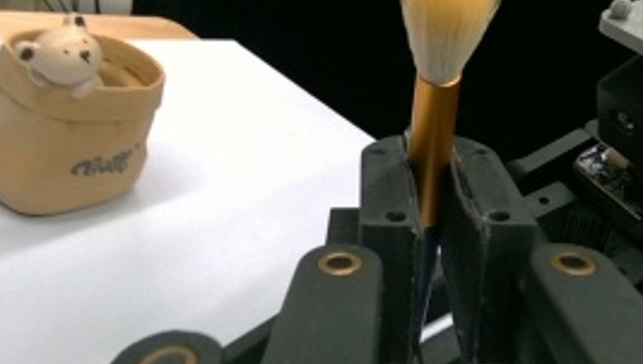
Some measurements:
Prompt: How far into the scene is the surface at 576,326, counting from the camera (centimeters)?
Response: 5.9 cm

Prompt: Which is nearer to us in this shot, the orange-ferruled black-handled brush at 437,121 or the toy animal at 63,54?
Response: The orange-ferruled black-handled brush

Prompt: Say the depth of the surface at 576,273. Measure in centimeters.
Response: 6.8 cm

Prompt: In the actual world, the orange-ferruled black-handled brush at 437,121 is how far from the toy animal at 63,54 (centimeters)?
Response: 19.7 cm

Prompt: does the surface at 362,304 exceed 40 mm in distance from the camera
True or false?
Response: True

